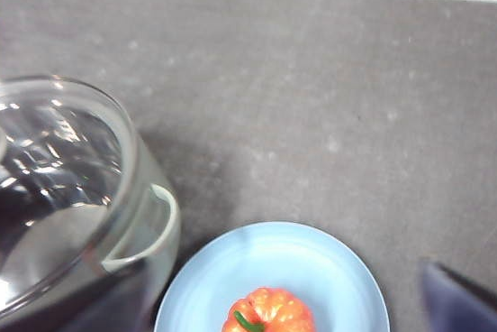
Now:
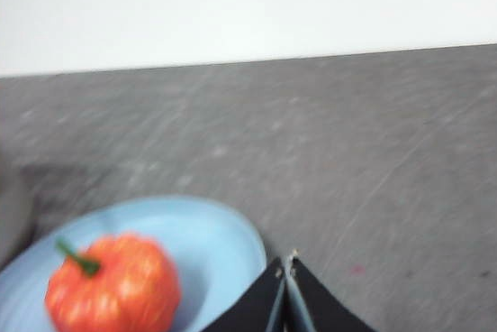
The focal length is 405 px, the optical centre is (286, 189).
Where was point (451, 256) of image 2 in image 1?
out of view
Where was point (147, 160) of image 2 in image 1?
[264, 144]
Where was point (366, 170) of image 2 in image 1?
[484, 205]
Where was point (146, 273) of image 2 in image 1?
out of view
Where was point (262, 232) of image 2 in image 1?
[378, 267]
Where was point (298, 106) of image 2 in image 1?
[416, 86]
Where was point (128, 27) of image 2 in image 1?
out of view
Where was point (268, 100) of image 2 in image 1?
[384, 71]
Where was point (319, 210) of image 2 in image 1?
[432, 251]
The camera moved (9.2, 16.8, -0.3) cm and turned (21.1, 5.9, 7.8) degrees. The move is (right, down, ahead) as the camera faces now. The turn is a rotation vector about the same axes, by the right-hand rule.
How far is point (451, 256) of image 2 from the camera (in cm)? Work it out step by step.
In image 1: out of view, so can't triangulate
Depth ≈ 31.1 cm
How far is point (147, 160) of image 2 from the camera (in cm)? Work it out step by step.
In image 1: (264, 144)
Lens distortion: small
With the camera's turn undone = (264, 144) rotated by (-21.1, -5.9, -7.8) degrees = (225, 302)
Disparity in y = 302 - 160 = 142 px
Pixels from centre = 302 - 189 = 113 px
Depth = (focal length · move down - pixels from centre · move ahead) / disparity = (405 · 16.8 - 113 · (-0.3)) / 142 = (6804 - (-33.9)) / 142 = 6837.9 / 142 = 48.2 cm
